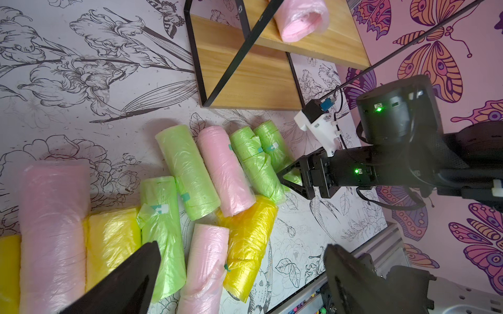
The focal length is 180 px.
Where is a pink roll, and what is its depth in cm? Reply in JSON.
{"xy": [224, 168], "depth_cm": 28.4}
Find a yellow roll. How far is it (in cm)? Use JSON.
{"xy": [250, 226], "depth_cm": 28.2}
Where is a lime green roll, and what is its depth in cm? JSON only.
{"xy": [158, 215], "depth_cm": 21.7}
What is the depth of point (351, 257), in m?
0.080
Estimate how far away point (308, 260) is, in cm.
37.5
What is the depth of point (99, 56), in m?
0.277
